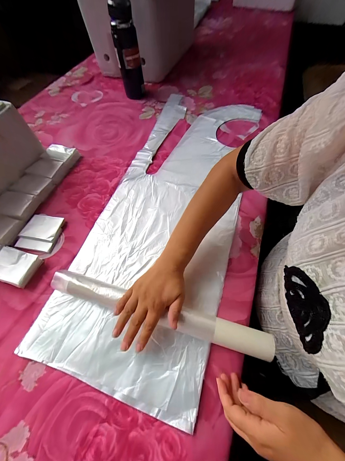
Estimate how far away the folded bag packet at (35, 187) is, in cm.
48.4
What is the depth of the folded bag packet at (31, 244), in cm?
41.2
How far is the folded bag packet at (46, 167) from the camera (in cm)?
51.7
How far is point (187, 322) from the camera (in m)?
0.306
